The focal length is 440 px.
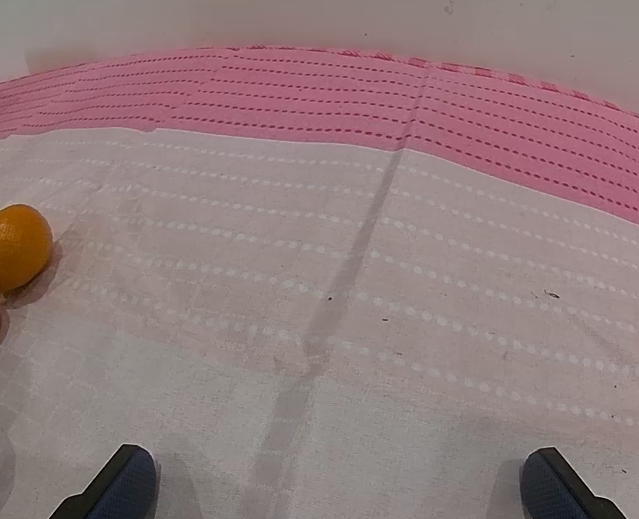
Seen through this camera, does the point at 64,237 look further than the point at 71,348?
Yes

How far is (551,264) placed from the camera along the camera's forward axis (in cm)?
15.6

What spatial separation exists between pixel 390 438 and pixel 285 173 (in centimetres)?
13.0

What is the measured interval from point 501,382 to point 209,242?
0.118m

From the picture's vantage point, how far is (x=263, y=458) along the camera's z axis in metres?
0.107

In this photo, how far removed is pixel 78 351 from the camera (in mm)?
133

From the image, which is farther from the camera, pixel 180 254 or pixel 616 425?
pixel 180 254

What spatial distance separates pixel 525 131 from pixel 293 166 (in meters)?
0.138

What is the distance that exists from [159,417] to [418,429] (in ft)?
0.246

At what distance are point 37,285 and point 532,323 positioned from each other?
19.4 cm

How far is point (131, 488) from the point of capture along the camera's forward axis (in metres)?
0.087

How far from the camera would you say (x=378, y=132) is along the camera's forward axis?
224mm

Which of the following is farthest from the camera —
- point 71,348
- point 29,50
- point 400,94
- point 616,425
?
point 29,50

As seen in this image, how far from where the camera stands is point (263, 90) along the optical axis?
268mm

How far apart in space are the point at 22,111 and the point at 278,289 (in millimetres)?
341

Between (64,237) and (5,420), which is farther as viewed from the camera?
(64,237)

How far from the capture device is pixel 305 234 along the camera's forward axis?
169 millimetres

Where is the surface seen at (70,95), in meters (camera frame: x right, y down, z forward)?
(-0.214, -0.149, 0.315)

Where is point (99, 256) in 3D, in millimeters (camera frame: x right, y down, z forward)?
(-92, -4, 166)

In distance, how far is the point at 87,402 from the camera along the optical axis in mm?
119

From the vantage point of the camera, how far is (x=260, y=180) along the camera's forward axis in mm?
196

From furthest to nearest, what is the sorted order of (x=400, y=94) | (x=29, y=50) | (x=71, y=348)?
1. (x=29, y=50)
2. (x=400, y=94)
3. (x=71, y=348)

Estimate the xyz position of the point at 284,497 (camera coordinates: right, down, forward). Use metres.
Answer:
(-0.009, 0.060, 0.099)
